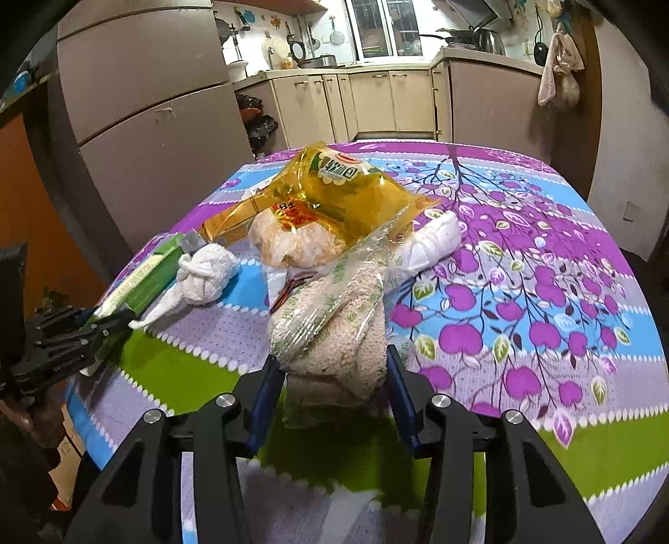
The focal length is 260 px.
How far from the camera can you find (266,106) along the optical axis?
3.433 ft

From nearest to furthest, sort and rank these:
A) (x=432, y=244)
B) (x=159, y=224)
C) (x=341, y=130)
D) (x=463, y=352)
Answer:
1. (x=463, y=352)
2. (x=432, y=244)
3. (x=159, y=224)
4. (x=341, y=130)

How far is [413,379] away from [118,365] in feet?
0.79

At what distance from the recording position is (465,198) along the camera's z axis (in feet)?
0.80

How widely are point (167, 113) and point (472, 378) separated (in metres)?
0.83

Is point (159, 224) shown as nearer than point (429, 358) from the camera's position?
No

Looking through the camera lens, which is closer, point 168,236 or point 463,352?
point 463,352

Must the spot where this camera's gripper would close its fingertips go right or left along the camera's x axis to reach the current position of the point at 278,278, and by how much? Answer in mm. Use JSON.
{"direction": "left", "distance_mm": 35}

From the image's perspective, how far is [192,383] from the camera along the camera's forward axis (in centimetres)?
14.5

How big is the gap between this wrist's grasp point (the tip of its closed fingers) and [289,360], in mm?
36

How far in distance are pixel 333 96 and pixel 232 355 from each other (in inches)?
85.26

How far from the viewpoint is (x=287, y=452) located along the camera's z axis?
10.9cm

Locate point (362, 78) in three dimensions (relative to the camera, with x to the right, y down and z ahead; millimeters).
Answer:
(281, -2053, 1928)

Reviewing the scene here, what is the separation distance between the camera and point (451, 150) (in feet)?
1.18

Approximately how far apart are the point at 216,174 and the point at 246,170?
38.9cm

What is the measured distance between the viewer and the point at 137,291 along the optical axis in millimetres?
193

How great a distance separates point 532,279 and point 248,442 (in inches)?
7.96

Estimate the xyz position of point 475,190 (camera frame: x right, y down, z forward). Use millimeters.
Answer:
(163, -110, 252)

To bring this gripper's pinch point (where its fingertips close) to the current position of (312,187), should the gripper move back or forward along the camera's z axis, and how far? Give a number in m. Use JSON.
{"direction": "forward", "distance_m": 0.032}

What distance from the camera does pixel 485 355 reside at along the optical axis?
0.409ft

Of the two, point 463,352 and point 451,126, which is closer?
point 463,352

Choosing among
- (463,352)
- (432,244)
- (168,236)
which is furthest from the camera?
(168,236)

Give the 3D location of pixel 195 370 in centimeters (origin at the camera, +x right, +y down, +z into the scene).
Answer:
(-9.6, 5.8, 15.3)

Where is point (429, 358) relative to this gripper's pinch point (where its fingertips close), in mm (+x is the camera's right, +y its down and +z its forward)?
(51, 4, 3)

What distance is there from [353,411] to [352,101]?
2780 mm

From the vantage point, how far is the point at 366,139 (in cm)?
234.6

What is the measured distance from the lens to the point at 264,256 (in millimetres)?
159
